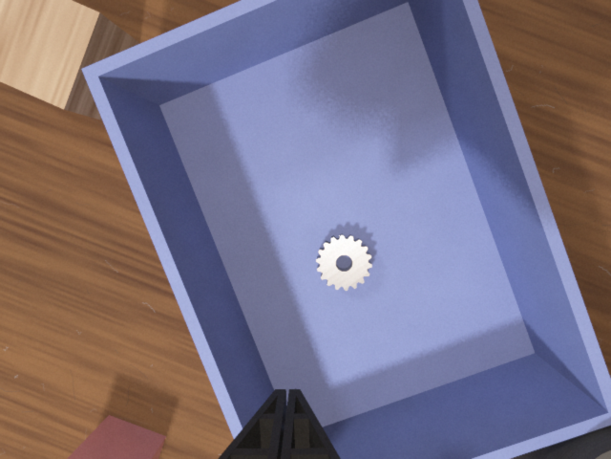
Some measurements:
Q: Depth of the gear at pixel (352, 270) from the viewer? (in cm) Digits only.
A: 22.5
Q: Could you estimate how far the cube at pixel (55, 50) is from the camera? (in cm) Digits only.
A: 19.4
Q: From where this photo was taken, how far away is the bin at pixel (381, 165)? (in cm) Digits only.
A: 23.0
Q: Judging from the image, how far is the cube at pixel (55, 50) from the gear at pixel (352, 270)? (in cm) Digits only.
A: 15.6
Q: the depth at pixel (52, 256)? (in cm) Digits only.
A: 24.5
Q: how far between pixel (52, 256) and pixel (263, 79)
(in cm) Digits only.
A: 13.9
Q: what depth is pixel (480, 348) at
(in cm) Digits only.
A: 23.5
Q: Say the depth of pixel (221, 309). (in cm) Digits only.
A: 20.8
